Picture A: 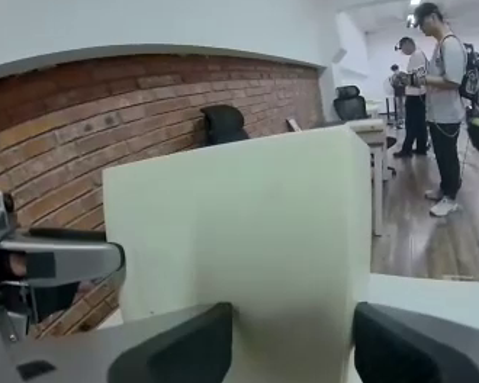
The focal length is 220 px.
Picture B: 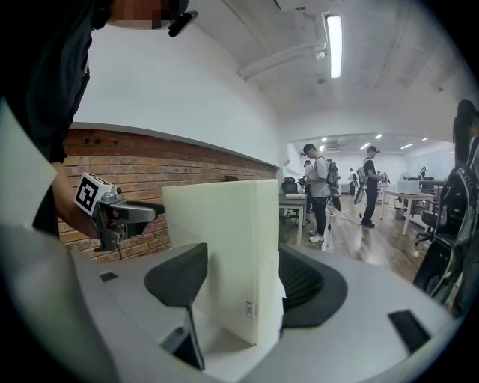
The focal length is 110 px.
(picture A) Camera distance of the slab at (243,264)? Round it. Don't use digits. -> Nine centimetres.
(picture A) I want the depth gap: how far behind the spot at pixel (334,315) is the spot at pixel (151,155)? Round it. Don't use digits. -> Eighty-six centimetres.
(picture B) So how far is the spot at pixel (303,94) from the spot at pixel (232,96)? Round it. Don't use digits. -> Two hundred twenty-six centimetres.
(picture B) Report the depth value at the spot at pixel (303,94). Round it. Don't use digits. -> Two hundred eleven centimetres.
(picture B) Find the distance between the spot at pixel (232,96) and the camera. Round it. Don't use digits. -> One hundred nineteen centimetres.
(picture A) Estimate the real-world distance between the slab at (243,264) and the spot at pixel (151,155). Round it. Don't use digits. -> Ninety-four centimetres.
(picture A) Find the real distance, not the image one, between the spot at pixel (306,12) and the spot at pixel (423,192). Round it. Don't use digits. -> Two hundred twenty-seven centimetres.
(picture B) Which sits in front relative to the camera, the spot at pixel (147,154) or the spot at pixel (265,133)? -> The spot at pixel (147,154).
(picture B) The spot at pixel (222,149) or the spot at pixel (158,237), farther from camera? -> The spot at pixel (222,149).
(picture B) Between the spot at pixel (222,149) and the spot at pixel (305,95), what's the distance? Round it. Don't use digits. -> Two hundred eighty-nine centimetres.
